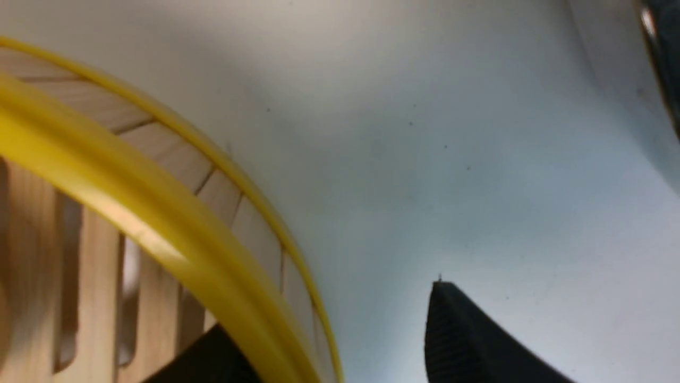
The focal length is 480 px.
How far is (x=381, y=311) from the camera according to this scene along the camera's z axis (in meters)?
0.15

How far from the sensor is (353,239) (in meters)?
0.14

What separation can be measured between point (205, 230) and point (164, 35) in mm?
69

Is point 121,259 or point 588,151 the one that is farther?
point 588,151

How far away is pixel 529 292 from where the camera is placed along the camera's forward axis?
0.508 feet

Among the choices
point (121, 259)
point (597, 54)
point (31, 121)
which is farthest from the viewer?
point (597, 54)

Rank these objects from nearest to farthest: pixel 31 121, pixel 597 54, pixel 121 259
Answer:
1. pixel 31 121
2. pixel 121 259
3. pixel 597 54

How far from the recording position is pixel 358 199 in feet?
0.46

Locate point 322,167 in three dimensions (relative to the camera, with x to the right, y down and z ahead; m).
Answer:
(-0.006, -0.008, 0.137)

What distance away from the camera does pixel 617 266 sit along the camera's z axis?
15.7 centimetres

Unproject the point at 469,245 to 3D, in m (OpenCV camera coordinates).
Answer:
(0.039, 0.015, 0.148)

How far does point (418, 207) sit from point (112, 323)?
0.09 m

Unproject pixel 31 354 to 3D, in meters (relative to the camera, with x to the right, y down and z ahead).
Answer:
(-0.074, 0.037, 0.114)

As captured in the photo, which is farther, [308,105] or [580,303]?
[580,303]

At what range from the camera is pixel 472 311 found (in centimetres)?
9.8

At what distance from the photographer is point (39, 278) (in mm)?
111

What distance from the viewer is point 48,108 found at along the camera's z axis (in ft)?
0.24

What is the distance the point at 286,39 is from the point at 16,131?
2.95 inches

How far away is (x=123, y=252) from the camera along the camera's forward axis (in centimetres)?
11.5

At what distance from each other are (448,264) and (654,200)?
7.0 centimetres

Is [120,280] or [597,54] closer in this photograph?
[120,280]

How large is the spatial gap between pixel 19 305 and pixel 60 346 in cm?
1.5

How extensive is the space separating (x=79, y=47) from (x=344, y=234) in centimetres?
8.6
